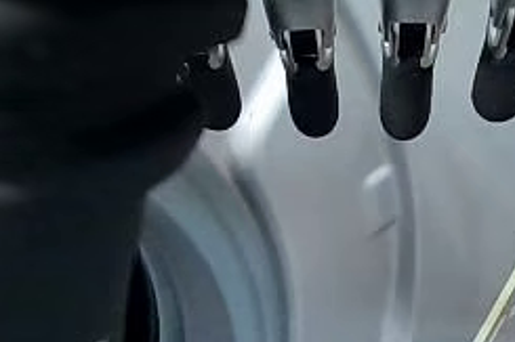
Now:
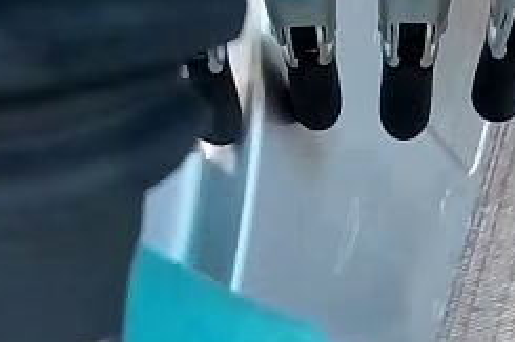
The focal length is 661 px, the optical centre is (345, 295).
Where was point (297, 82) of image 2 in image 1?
on the gripper
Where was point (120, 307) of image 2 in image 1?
on the gripper
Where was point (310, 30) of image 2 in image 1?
on the gripper
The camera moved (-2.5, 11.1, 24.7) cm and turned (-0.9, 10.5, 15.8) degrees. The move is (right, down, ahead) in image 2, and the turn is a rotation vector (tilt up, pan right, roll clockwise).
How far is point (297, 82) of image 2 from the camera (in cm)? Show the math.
Same point in image 1: it moves with the camera, so can't triangulate
Depth by eye: about 17.0 cm
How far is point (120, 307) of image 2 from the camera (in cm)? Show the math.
Same point in image 1: it moves with the camera, so can't triangulate
Depth by eye: about 6.2 cm
